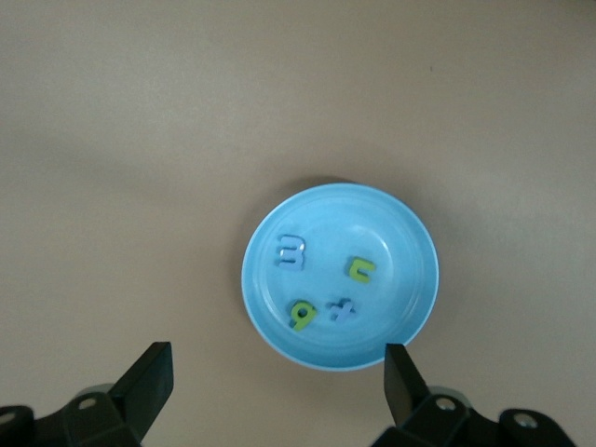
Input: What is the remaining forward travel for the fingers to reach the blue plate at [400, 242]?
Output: 0.213 m.
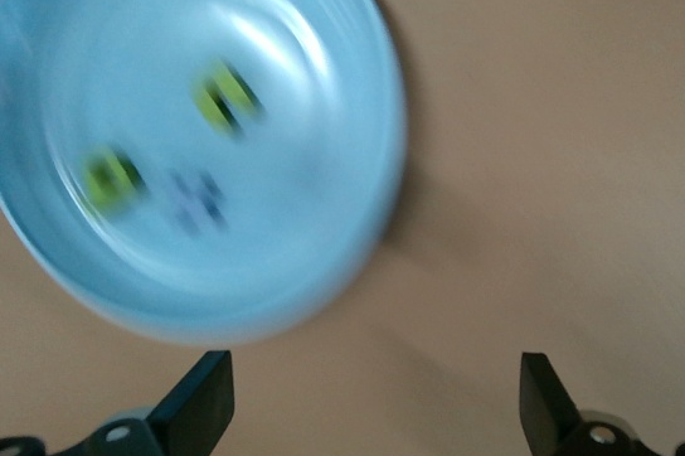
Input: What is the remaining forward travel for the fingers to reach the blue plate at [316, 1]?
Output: 0.056 m.
